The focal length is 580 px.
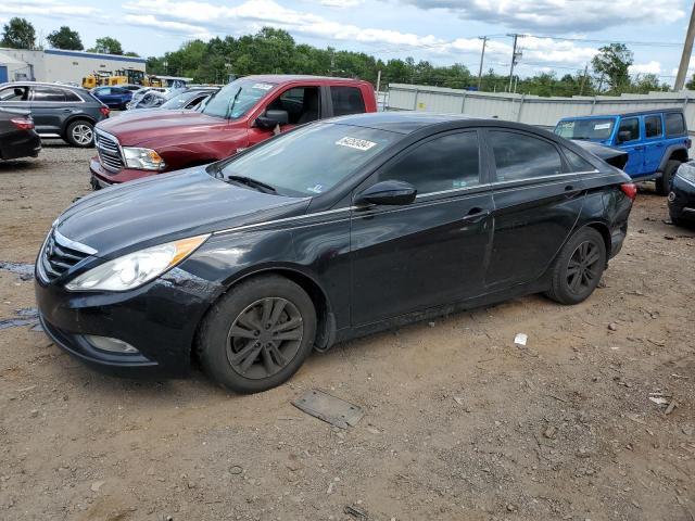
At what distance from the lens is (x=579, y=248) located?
16.2ft

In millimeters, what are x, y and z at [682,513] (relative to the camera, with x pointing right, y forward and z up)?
(1552, 2672, -1175)

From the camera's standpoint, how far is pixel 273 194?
3621mm

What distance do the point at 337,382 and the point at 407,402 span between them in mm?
462

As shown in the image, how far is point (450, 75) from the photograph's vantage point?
7788 cm

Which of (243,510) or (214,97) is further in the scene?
(214,97)

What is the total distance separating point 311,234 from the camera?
336cm

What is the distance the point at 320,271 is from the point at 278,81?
15.6 feet

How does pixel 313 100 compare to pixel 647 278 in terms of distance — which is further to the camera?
pixel 313 100

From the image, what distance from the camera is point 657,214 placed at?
10.3m

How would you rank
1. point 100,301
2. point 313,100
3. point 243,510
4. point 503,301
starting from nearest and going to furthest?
1. point 243,510
2. point 100,301
3. point 503,301
4. point 313,100

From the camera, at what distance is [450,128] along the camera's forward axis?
13.4 ft

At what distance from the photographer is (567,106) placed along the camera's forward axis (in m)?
21.8

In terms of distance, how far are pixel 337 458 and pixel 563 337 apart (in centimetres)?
242

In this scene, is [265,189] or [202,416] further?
[265,189]

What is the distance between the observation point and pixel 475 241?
410cm

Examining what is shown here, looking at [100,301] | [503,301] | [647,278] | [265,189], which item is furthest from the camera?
[647,278]

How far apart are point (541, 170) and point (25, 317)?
4.10 meters

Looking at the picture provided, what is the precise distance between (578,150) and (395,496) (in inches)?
141

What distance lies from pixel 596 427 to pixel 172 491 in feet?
7.68

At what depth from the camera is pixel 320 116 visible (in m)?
7.57

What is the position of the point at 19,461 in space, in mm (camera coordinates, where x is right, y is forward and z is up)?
(-1551, 2723, -951)

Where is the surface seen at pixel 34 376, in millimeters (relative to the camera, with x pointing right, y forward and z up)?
(-1876, 3453, -692)
